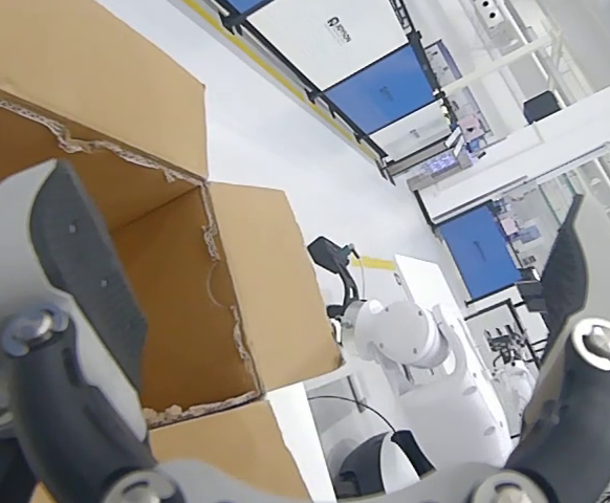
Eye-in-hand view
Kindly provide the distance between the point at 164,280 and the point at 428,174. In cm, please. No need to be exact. Roughly 722 centimetres.
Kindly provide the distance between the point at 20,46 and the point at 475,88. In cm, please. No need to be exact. Roughly 819 centimetres.
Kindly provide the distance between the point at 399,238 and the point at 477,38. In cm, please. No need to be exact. Roughly 401 centimetres.
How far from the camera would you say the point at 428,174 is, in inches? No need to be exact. Around 291 inches.
